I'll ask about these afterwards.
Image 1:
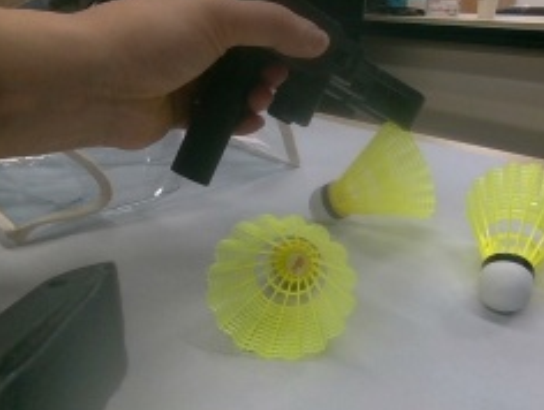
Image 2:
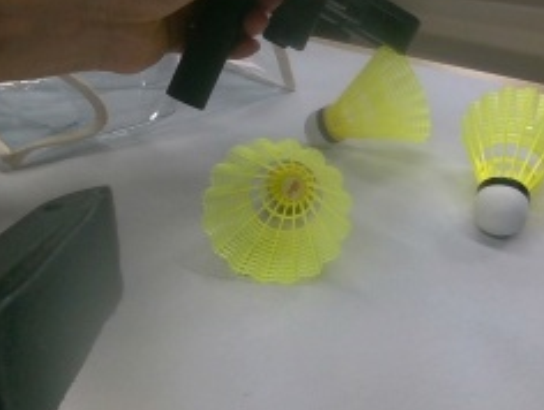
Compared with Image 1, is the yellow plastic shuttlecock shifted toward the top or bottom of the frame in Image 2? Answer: top
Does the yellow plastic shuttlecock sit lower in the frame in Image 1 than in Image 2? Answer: yes
